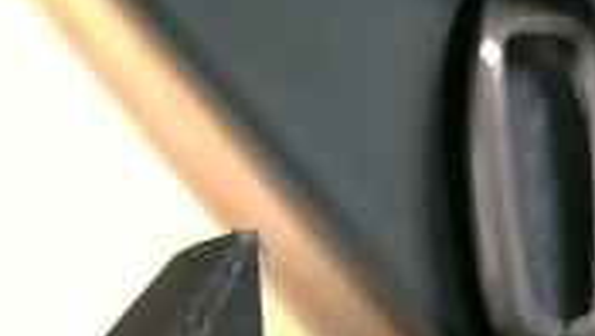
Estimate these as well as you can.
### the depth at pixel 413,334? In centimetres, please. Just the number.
15.8

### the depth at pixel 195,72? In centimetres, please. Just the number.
17.6

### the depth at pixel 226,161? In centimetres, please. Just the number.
17.1

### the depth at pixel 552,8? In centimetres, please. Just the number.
16.8

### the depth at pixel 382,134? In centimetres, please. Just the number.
17.1

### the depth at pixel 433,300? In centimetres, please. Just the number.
16.1

